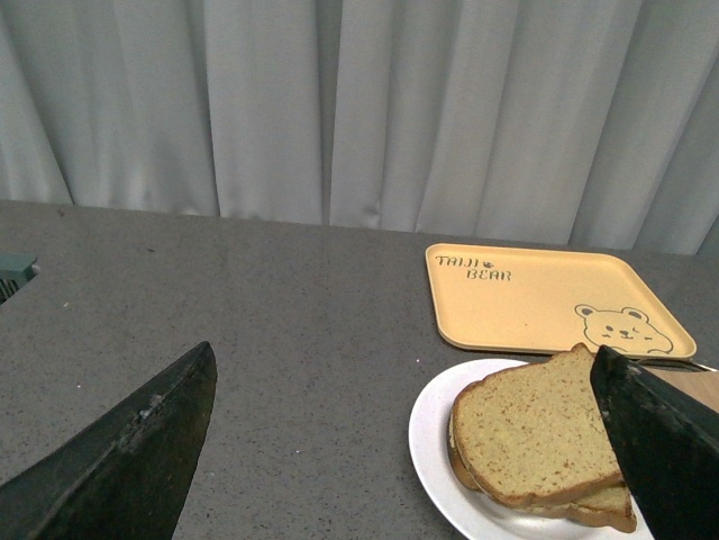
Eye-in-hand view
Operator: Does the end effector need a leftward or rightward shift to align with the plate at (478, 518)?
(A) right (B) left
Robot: A
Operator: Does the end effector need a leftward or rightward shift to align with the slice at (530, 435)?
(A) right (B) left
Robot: A
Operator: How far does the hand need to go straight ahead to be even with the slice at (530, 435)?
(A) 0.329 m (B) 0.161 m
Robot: B
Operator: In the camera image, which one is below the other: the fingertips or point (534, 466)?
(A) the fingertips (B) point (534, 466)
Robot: B
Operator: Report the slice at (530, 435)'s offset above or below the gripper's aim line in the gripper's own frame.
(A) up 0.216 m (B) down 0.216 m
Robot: B
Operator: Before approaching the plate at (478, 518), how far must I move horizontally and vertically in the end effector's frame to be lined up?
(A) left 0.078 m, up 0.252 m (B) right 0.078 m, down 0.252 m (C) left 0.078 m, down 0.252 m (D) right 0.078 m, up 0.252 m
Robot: B
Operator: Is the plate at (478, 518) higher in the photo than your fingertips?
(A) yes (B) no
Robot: B
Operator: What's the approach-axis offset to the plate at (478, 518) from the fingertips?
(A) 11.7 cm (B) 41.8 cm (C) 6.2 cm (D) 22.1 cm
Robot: A
